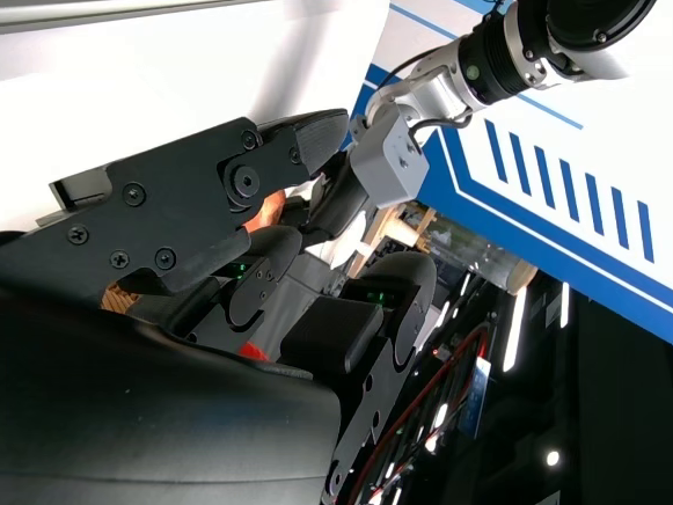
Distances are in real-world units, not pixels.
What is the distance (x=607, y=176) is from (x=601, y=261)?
21.6 centimetres

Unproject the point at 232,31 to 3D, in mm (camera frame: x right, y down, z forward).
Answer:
(-69, -147, 306)

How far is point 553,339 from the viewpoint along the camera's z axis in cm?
370.6

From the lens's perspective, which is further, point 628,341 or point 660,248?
point 628,341

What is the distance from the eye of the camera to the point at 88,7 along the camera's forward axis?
21.3 centimetres

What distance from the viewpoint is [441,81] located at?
399 millimetres

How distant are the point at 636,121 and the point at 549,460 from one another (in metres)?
2.68

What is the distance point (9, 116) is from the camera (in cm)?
19.6

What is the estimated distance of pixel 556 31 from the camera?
31.9 centimetres

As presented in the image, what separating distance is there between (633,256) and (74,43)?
117.8 centimetres

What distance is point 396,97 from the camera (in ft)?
1.35

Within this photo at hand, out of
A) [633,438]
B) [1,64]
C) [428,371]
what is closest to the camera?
[1,64]

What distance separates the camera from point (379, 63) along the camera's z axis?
114.5cm

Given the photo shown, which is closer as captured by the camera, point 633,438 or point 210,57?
point 210,57

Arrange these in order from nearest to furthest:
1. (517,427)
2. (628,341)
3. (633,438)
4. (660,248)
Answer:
(660,248), (633,438), (628,341), (517,427)

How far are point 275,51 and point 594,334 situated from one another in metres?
3.56

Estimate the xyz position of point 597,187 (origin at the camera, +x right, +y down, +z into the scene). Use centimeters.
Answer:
(59.1, -14.8, 102.3)

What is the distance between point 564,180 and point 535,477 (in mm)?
2599

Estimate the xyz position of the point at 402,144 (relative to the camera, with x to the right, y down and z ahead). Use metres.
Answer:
(0.049, -0.079, 0.337)

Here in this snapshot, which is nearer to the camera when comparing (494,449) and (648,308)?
(648,308)

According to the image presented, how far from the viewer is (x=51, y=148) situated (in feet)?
0.73

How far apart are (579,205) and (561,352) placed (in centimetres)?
284.9

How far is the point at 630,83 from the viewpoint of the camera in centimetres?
88.4
